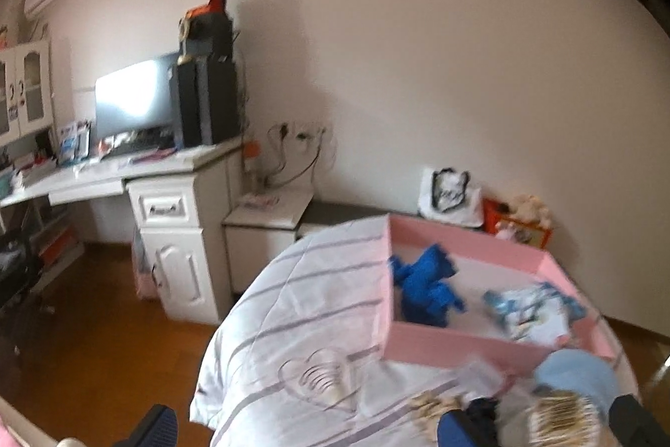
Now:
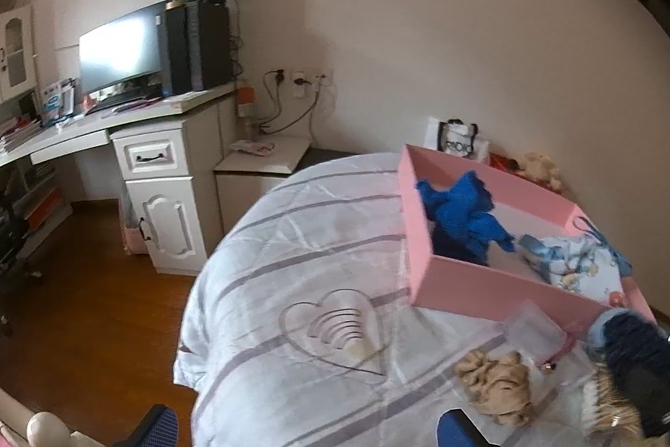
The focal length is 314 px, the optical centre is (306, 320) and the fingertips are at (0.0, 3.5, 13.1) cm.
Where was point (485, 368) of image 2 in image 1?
[429, 406]
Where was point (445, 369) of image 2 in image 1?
[403, 407]
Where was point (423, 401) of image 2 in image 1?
[383, 430]
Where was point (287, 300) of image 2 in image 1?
[284, 356]
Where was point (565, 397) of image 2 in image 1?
[503, 427]
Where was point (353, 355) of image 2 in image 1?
[332, 397]
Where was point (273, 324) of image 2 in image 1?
[274, 374]
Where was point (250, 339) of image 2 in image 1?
[257, 385]
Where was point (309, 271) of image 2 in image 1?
[301, 334]
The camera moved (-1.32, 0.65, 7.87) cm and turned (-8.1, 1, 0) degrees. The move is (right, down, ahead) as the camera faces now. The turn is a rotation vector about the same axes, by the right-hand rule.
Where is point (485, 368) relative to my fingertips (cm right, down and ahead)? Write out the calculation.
Same point in image 1: (429, 406)
Lens distortion: too large to triangulate
Depth ≈ 17.3 cm
Right of the camera ≈ 11.2 cm
Down from the camera ≈ 3.0 cm
From the fingertips = (right, down, depth) − fingertips = (11.2, 3.0, 17.3) − (0.0, 3.5, 13.1) = (11.2, -0.5, 4.2) cm
Would the fingertips close on that exact spot? no
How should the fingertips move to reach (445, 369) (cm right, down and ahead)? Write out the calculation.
Same point in image 1: (403, 407)
Lens distortion: too large to triangulate
Depth ≈ 19.3 cm
Right of the camera ≈ 9.3 cm
Down from the camera ≈ 3.3 cm
From the fingertips = (right, down, depth) − fingertips = (9.3, 3.3, 19.3) − (0.0, 3.5, 13.1) = (9.3, -0.2, 6.2) cm
Would the fingertips close on that exact spot? no
